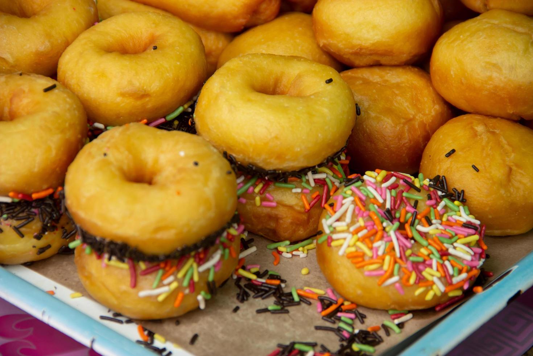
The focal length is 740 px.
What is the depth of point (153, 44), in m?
0.414
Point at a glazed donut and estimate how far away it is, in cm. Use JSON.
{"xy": [138, 222], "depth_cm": 32.1}
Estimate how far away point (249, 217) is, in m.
0.405
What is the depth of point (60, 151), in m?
0.366
